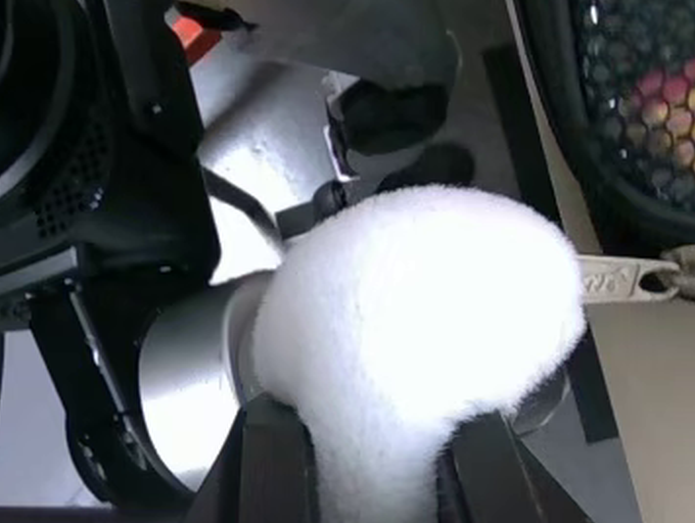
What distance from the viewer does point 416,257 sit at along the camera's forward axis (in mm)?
83

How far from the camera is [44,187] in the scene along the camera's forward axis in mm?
233

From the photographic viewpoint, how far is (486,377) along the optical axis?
8.0cm

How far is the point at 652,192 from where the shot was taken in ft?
0.52

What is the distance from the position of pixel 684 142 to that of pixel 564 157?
0.02 meters

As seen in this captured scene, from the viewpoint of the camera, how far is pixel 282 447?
73mm

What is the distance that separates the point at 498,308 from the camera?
8.3 cm

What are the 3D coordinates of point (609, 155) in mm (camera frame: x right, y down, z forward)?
(52, -21, 161)

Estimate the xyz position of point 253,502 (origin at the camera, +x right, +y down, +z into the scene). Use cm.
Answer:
(-0.8, 2.1, 6.6)

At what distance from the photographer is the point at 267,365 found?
8.7 cm

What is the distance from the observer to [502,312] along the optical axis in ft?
0.27

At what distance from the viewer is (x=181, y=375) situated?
27.1cm

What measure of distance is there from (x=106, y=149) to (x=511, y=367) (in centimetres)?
19.4

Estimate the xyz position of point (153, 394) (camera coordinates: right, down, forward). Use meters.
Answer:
(-0.070, 0.048, 0.274)

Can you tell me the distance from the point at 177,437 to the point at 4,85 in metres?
0.13

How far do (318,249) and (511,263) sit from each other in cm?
2.1

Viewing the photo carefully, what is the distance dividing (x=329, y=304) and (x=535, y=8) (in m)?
0.12
